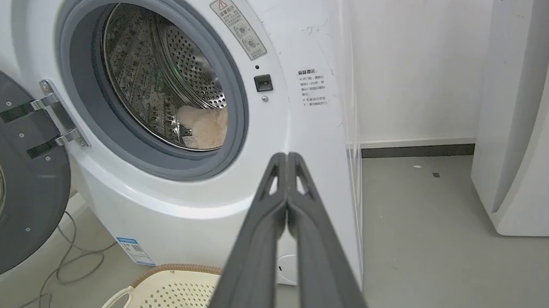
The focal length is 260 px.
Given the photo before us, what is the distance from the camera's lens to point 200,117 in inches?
23.95

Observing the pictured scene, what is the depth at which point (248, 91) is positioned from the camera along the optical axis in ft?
1.183

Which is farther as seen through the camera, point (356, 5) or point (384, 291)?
point (356, 5)

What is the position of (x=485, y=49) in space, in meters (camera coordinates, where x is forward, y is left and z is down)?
(0.640, -0.546, -0.272)

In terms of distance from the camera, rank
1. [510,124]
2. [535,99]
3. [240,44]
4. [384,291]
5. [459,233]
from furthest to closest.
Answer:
[459,233]
[384,291]
[510,124]
[535,99]
[240,44]

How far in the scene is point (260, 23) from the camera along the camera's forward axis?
287 millimetres

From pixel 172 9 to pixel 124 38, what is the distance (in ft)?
0.879

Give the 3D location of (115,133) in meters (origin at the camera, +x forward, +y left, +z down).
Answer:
(0.518, 0.312, -0.040)

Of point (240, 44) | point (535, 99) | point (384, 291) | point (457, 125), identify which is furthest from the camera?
point (457, 125)

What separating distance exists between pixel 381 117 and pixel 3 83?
35.25 inches

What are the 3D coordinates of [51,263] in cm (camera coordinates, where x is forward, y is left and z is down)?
(89.4, 76.0, 37.3)

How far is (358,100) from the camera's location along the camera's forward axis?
819 mm

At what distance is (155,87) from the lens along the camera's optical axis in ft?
2.041

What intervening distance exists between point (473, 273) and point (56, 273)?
3.830 ft

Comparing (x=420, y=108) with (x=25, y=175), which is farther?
(x=420, y=108)

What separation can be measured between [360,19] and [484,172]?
498 millimetres

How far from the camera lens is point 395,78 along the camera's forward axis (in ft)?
2.466

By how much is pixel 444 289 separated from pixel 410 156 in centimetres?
46.4

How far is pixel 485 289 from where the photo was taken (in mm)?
503

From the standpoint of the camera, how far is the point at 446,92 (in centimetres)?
73.0

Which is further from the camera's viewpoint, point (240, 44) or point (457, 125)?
point (457, 125)

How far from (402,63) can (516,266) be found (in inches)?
21.71

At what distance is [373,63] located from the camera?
2.440ft
